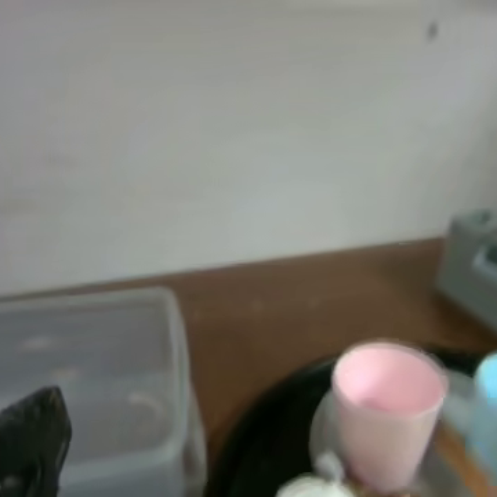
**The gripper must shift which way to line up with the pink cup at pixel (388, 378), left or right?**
right

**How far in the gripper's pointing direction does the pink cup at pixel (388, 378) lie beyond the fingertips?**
195 mm

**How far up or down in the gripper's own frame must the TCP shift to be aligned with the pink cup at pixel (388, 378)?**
down 169 mm

